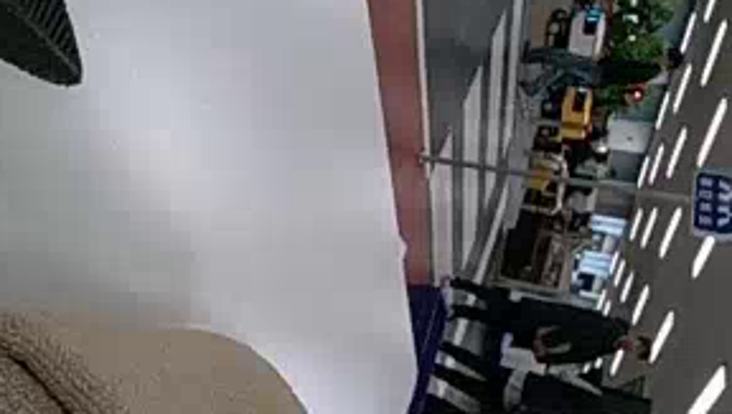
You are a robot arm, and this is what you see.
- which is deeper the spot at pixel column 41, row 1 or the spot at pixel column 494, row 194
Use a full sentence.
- Looking at the spot at pixel column 41, row 1 and the spot at pixel column 494, row 194, the one further back is the spot at pixel column 494, row 194.
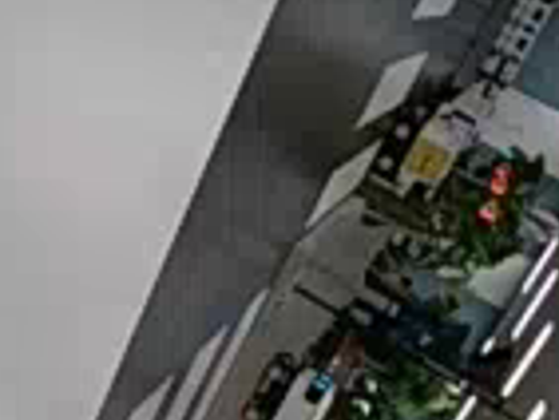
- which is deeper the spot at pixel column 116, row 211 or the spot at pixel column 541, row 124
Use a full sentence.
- Looking at the spot at pixel column 116, row 211 and the spot at pixel column 541, row 124, the one further back is the spot at pixel column 541, row 124.
